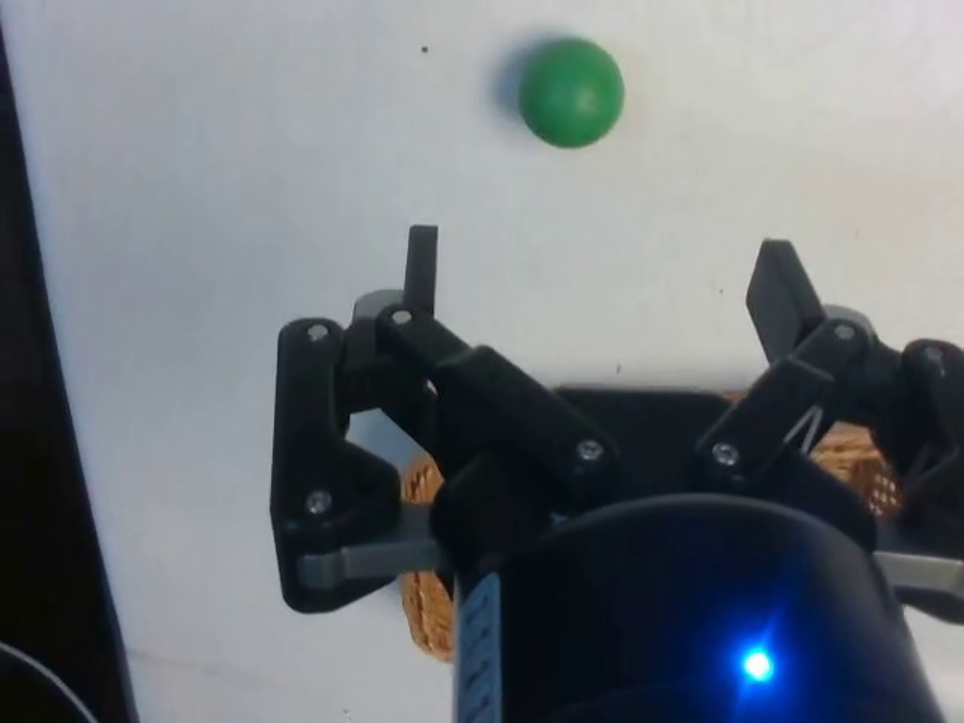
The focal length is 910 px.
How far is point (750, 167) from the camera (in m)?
0.431
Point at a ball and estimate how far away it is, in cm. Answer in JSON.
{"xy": [571, 94], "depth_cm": 36.4}
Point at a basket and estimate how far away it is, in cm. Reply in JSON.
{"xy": [428, 609], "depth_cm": 54.2}
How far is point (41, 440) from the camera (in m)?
0.516
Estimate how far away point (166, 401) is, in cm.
50.4
